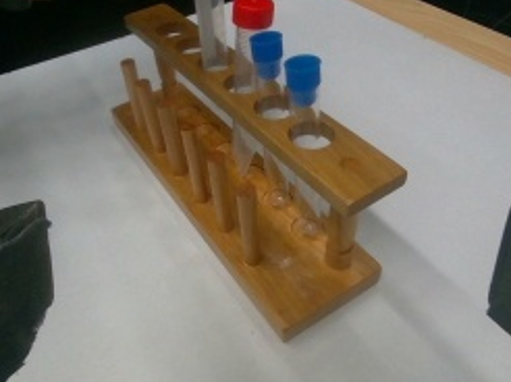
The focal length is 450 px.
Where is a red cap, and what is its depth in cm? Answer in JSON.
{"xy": [252, 5], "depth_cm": 22.1}
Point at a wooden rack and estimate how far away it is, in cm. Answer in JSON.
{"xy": [302, 273], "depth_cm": 24.9}
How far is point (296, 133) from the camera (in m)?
0.228
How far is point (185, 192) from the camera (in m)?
0.302
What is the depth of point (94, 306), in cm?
26.2
